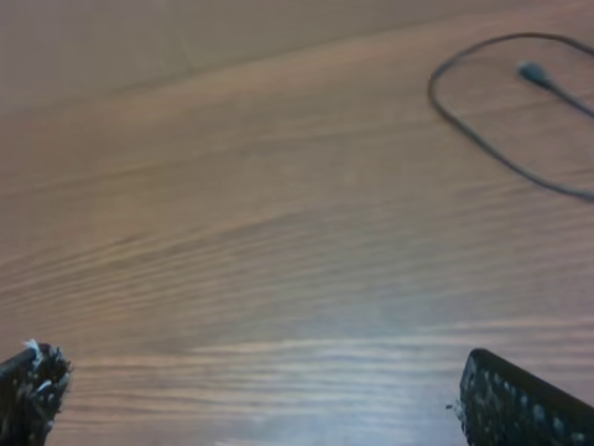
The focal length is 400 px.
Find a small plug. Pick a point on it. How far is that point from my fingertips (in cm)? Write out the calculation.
Where the fingertips would meet: at (267, 368), depth: about 9.5 cm
Small plug: at (532, 72), depth: about 39.3 cm
Ahead = object depth - fingertip depth = 39.3 - 9.5 = 29.8 cm
Right of the fingertips: about 26.1 cm
Down from the fingertips: about -18.2 cm
Straight-line distance = sqrt(ahead^2 + right^2 + down^2) = sqrt(29.8^2 + 26.1^2 + (-18.2)^2) = 43.6 cm
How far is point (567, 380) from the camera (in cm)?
24.7
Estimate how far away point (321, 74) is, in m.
0.478
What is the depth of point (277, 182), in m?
0.397
